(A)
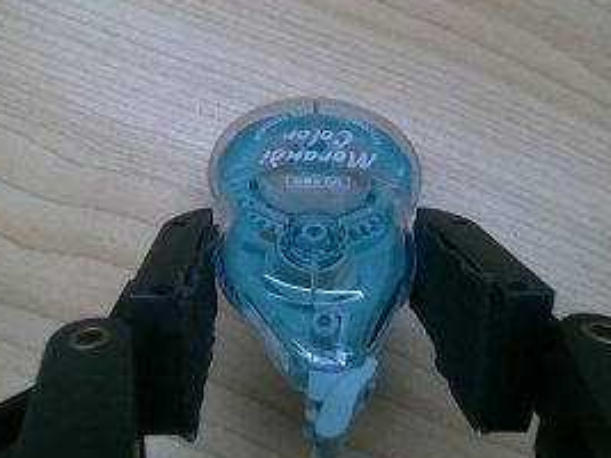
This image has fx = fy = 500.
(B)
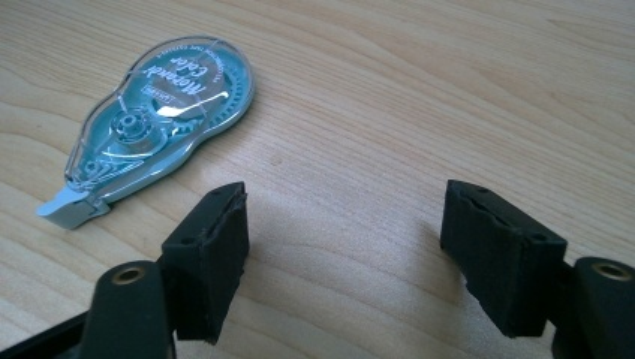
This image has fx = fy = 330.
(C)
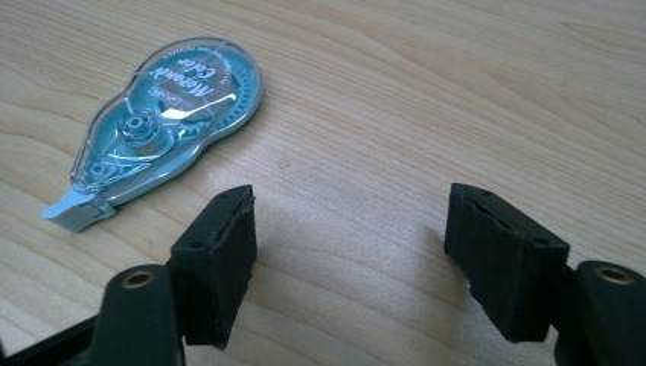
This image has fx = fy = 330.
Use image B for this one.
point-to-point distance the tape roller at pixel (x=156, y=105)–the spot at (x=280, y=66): 5.7cm.
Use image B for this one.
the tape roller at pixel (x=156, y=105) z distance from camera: 12.4cm.
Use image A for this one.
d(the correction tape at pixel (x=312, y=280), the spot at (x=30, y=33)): 13.0cm.
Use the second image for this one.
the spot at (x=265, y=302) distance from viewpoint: 9.7cm.
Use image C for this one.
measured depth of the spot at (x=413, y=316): 9.7cm.
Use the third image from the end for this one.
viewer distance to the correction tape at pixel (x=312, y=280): 8.5cm.
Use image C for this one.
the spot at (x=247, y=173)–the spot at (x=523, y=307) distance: 9.3cm.
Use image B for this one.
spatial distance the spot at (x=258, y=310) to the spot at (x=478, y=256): 6.2cm.
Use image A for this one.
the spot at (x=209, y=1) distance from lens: 15.7cm.
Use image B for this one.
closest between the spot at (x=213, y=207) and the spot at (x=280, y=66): The spot at (x=213, y=207).
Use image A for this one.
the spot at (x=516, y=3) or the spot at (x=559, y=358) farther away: The spot at (x=516, y=3).
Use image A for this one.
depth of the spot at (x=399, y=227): 9.3cm.
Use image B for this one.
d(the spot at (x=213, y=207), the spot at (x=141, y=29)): 13.9cm.
